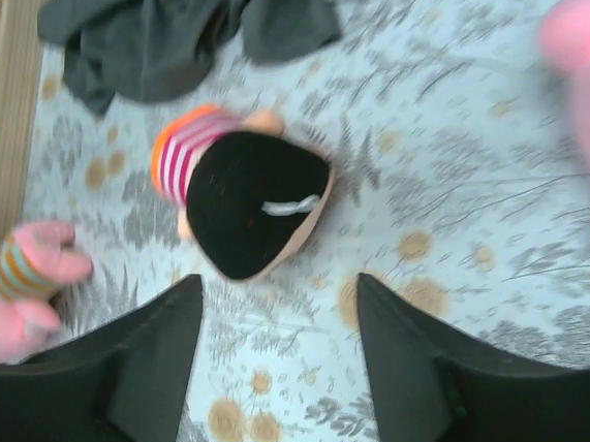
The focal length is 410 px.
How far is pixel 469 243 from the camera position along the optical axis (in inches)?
10.78

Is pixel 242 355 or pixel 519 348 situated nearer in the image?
pixel 519 348

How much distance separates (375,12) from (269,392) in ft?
1.055

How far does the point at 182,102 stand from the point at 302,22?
15.2cm

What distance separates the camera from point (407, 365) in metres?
0.086

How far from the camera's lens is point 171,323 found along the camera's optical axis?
102 millimetres

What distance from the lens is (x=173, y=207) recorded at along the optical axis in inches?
16.30

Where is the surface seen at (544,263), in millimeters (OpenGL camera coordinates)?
(153, -26, -252)

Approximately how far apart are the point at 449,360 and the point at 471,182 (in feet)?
0.756

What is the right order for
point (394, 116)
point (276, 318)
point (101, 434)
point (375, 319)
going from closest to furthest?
point (101, 434) → point (375, 319) → point (394, 116) → point (276, 318)

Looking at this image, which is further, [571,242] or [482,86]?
[482,86]

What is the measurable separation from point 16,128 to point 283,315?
0.483m

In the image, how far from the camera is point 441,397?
6.8 cm

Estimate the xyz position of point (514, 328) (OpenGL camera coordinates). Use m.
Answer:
(0.138, -0.068, -0.256)

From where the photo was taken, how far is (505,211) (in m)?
0.265

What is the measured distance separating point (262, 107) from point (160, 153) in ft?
0.339

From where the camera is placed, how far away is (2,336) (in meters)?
0.437

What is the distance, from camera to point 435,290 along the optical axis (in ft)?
0.922

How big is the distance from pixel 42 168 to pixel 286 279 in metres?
0.417

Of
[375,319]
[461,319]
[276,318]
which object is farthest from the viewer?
[276,318]

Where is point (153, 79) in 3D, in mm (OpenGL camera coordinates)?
(-143, 143, -406)

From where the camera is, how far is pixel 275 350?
0.337 metres

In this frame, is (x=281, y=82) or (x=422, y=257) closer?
(x=422, y=257)
